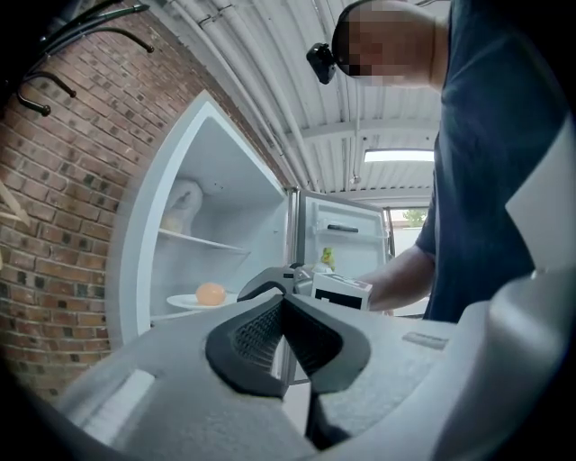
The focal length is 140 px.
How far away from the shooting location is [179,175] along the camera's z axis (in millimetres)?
363

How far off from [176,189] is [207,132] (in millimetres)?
222

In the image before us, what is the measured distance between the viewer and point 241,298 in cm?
20.1

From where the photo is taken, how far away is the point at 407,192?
2.809 m

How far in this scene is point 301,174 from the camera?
2.223m

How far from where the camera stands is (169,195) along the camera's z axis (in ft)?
1.125

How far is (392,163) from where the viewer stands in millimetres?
2176

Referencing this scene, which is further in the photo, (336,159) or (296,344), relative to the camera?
(336,159)

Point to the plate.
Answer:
(184,302)

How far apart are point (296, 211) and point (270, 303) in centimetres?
48.0

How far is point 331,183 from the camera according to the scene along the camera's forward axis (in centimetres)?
309.0

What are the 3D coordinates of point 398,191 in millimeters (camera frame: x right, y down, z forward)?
(2894, -990, 2906)

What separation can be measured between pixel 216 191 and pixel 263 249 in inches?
11.92

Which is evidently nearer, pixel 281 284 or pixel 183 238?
pixel 281 284

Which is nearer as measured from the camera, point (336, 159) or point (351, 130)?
point (351, 130)

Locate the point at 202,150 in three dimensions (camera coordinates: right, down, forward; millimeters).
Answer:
(-220, -203, 288)

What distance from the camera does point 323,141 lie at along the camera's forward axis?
1.949 m

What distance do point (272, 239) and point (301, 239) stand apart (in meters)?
0.121
